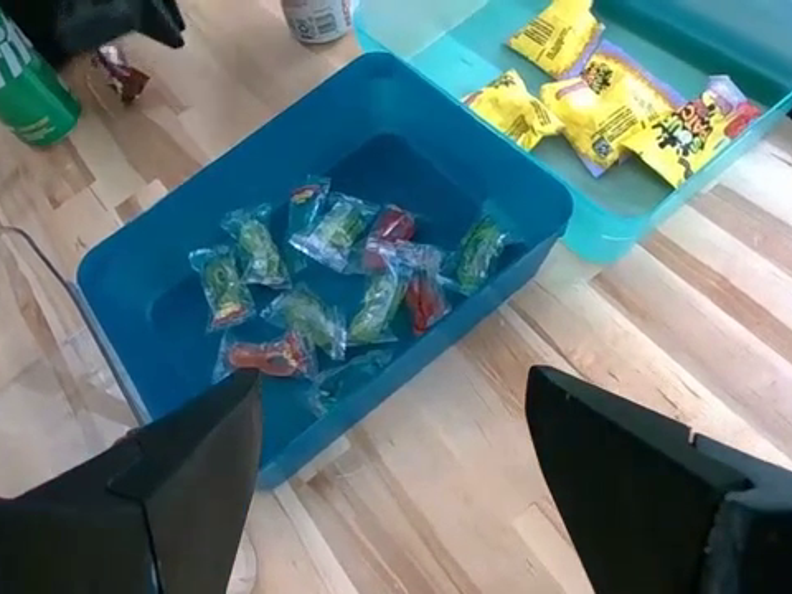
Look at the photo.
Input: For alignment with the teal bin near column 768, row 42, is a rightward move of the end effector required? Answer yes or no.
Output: yes
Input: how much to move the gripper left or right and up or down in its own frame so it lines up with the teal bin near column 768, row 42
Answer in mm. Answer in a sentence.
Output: To line the gripper up with the teal bin near column 768, row 42 in its own frame, it should move 255mm to the right and 89mm up.
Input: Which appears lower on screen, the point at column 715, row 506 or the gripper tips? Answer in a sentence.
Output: The point at column 715, row 506 is lower in the picture.
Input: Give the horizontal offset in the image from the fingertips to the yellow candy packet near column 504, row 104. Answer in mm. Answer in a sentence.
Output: Measured left/right from the fingertips, the yellow candy packet near column 504, row 104 sits 99mm to the right.
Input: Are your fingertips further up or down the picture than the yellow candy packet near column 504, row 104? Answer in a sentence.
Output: In the picture, the fingertips appear further down.
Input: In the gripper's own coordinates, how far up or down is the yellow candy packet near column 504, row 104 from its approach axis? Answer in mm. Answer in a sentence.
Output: In gripper coordinates, the vertical correction needed to align with the yellow candy packet near column 504, row 104 is 50mm up.
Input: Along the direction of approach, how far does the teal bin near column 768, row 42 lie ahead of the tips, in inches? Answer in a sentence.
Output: The teal bin near column 768, row 42 lies ahead of the gripper tips, along the gripper axis, by 11.0in.
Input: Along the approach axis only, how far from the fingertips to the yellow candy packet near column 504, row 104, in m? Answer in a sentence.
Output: In the pointing direction, the distance still to close between the jaws and the yellow candy packet near column 504, row 104 is 0.315m.
